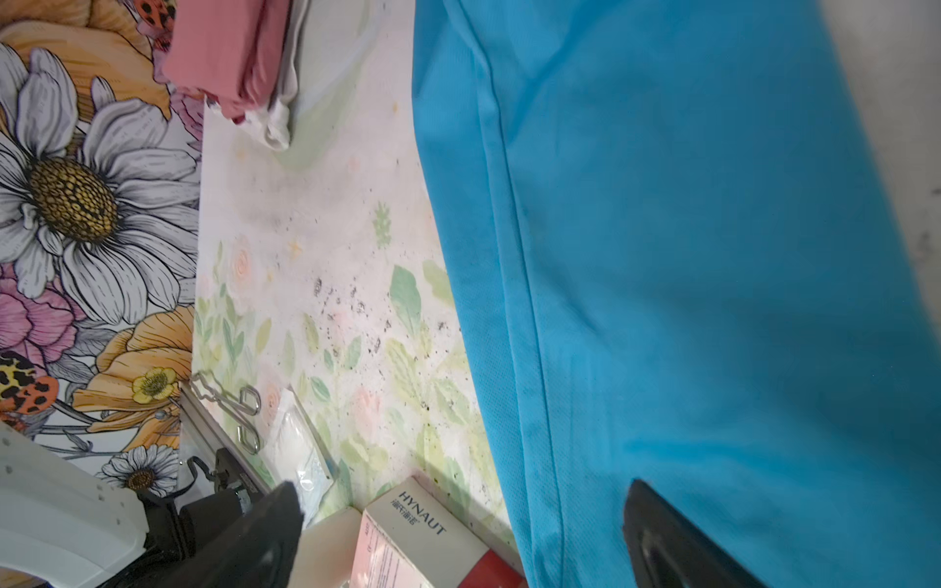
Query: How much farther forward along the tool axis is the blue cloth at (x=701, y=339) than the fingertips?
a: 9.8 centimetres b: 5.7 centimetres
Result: b
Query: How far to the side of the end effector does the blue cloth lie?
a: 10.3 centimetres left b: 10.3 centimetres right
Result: b
